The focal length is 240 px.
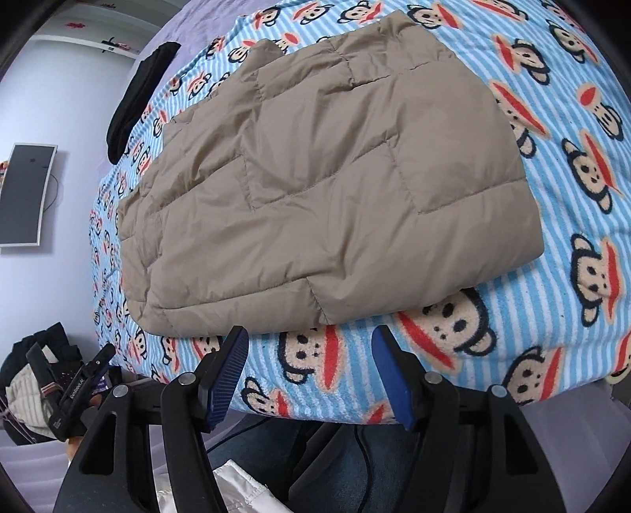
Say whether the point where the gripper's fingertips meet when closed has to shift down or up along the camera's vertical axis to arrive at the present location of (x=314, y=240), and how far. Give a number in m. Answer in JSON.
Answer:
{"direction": "up", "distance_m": 0.056}

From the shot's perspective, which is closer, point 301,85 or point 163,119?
point 301,85

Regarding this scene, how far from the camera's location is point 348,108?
0.173 meters

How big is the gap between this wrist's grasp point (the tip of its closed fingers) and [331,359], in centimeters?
8.3

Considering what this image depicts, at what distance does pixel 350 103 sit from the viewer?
0.172 metres

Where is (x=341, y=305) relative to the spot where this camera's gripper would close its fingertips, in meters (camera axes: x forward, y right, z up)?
(0.037, 0.022, 0.011)

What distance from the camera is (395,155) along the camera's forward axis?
0.492 feet

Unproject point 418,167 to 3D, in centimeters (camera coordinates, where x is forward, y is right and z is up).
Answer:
(14.3, 7.5, 6.9)

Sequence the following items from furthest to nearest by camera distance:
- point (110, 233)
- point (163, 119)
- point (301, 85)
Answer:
1. point (110, 233)
2. point (163, 119)
3. point (301, 85)

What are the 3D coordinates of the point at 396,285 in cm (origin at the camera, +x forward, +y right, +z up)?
(14.8, 5.7, -1.1)

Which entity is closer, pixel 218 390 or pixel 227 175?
pixel 218 390

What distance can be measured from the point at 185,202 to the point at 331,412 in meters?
0.274

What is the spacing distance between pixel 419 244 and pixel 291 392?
0.181m

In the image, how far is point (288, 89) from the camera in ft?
0.684

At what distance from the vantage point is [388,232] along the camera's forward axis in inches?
5.74

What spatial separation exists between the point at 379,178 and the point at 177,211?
0.227 m

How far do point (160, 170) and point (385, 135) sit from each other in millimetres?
333

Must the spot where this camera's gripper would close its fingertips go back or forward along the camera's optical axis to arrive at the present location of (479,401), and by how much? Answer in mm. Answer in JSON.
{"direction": "back", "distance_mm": 68}

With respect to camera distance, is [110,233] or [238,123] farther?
[110,233]

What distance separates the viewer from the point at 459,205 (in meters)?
0.131

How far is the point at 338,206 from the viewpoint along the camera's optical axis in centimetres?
16.1

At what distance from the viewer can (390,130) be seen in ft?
0.511

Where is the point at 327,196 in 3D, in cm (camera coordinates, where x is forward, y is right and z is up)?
(16.5, 1.3, 5.1)

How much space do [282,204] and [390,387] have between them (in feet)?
0.484

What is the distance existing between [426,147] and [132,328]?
576 millimetres

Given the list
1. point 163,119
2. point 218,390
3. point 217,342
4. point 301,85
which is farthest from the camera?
point 163,119

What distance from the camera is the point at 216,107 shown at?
0.239 m
